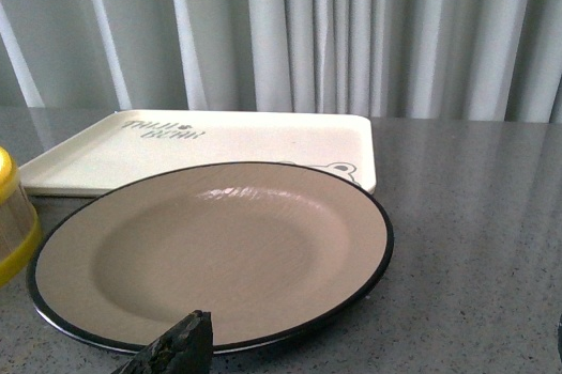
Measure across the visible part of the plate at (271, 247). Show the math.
True span ≈ 21.1 cm
Opposite edges: (28, 279), (392, 239)
Span in pixels = √((392 - 28)² + (279 - 239)²) = 366 px
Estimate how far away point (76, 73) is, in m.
0.710
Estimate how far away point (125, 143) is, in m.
0.567
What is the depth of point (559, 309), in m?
0.297
